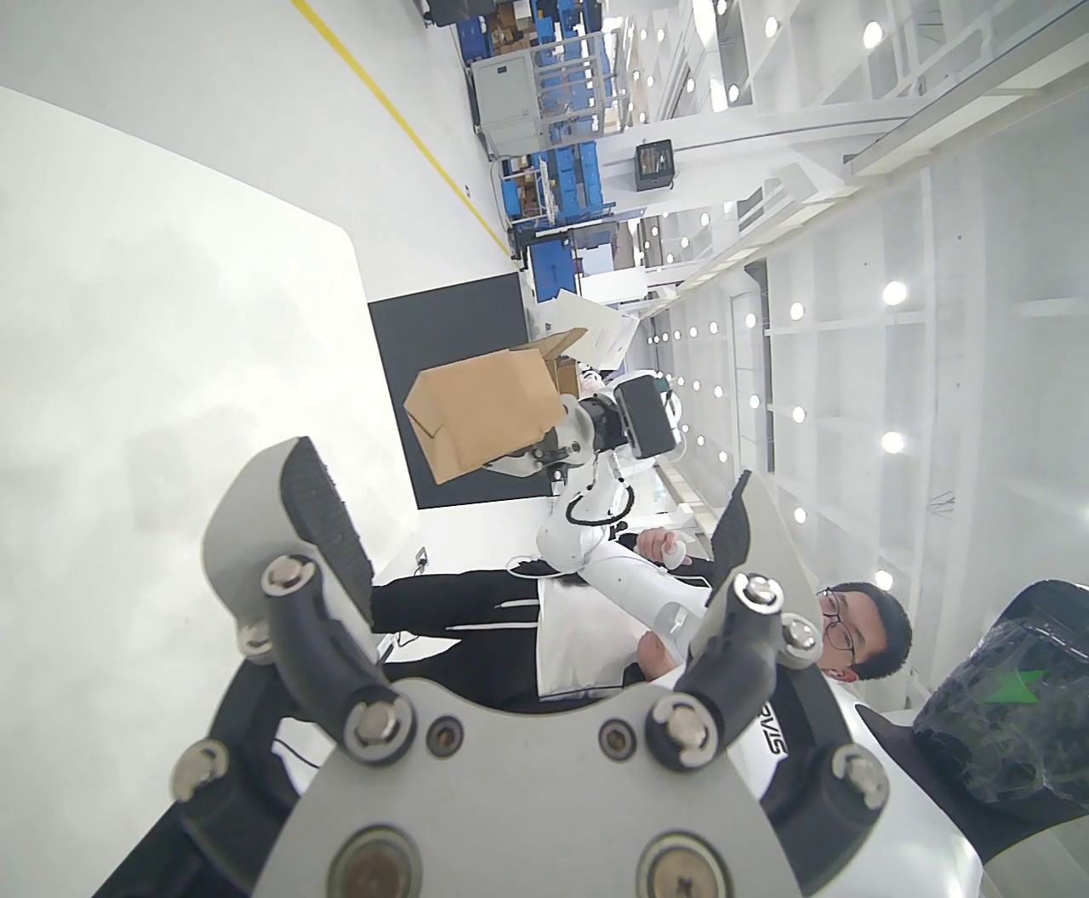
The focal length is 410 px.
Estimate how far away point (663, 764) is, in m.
0.053
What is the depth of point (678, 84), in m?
5.461
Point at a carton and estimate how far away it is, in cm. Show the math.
Position in the image: (478, 410)
Opposite edges: (487, 354), (526, 445)
Apparent span = sqrt((526 - 487)^2 + (445 - 354)^2) = 99 px
True span: about 8.3 cm
Distance from the camera = focal length * true span / apparent span = 410 * 8.3 / 99 = 34.4 cm
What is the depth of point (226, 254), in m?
0.462
